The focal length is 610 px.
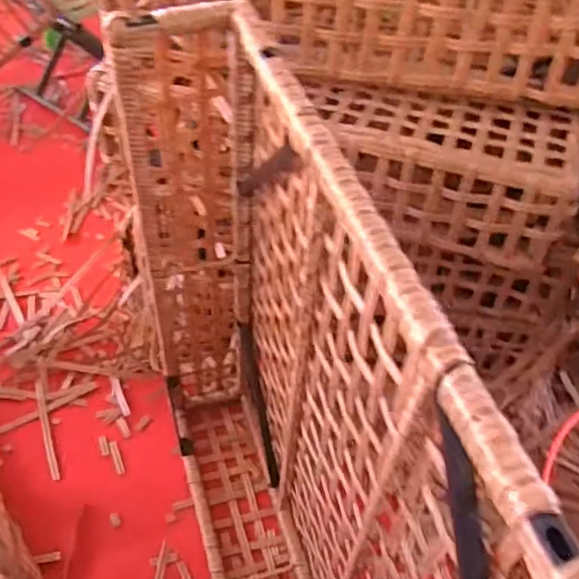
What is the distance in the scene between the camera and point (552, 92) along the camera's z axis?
0.76 meters

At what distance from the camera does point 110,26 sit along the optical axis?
0.55 m

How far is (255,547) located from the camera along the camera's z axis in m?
0.86

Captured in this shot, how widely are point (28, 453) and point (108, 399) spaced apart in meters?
0.15

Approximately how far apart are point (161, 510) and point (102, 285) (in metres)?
0.47

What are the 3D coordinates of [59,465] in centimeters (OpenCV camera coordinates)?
(-36.0, 27.7, 91.7)

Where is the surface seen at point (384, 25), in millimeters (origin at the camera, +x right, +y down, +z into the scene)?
(105, -297, 748)

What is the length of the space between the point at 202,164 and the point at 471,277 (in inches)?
17.66

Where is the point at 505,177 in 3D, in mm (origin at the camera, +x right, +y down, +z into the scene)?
(244, -122, 733)

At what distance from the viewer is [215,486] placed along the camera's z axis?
906mm

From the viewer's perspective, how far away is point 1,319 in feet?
3.64

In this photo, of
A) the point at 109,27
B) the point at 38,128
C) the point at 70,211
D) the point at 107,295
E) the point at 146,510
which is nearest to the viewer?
the point at 109,27

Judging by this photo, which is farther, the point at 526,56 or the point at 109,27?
the point at 526,56

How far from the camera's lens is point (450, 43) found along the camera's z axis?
749 millimetres

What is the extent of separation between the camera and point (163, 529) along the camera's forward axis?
86.1cm

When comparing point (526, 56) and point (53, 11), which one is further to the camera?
point (53, 11)

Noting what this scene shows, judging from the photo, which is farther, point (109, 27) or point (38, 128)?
point (38, 128)

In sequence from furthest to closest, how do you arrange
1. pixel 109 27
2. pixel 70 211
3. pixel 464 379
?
pixel 70 211, pixel 109 27, pixel 464 379

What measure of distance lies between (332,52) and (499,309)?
0.46 m

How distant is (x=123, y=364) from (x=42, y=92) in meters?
0.95

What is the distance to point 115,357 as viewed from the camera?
1.07 metres

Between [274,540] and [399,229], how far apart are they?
47.7 centimetres

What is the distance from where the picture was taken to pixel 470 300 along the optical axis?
3.167 feet
